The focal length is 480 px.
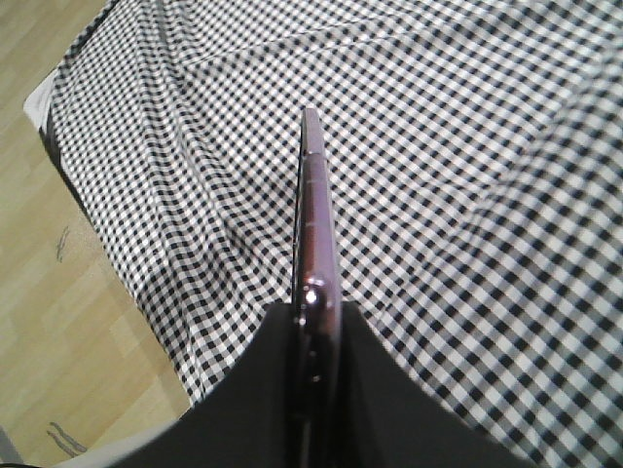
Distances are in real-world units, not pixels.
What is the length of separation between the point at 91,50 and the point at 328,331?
1188 mm

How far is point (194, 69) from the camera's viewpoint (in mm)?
894

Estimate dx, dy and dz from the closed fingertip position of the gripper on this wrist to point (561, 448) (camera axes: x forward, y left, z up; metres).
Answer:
(0.270, -0.203, -0.152)

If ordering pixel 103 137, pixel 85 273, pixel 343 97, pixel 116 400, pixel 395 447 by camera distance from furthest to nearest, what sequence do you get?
pixel 85 273 > pixel 116 400 > pixel 103 137 > pixel 343 97 > pixel 395 447

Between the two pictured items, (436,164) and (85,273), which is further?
(85,273)

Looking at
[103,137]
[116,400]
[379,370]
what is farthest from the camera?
[116,400]

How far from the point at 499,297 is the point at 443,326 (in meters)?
0.059

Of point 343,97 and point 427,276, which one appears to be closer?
point 427,276

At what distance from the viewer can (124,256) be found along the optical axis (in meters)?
0.802

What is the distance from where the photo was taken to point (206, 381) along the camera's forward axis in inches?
24.88

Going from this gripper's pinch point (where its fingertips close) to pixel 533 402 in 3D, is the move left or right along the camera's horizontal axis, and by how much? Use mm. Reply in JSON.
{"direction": "right", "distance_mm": 191}

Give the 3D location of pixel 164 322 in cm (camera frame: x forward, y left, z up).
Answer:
(70.4, 21.1, -14.7)

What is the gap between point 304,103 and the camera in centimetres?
74.8

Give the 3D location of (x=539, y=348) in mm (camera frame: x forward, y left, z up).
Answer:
(425, -202, -112)

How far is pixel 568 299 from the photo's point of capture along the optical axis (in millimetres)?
428

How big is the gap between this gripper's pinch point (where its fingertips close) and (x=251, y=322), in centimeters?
54.2

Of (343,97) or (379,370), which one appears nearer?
(379,370)

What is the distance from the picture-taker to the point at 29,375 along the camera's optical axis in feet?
4.999

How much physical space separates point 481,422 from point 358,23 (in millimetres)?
621

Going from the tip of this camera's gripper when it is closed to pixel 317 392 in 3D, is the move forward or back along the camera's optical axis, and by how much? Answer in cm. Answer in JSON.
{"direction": "back", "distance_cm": 2.3}

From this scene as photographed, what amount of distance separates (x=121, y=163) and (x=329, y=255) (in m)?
0.856

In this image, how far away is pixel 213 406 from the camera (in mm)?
72

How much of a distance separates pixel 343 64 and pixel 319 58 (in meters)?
0.048

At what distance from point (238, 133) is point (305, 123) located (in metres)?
0.627

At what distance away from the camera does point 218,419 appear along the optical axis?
0.223 feet

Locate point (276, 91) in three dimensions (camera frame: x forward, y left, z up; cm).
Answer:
(80.7, 5.4, 21.8)

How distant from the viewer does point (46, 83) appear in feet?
3.715
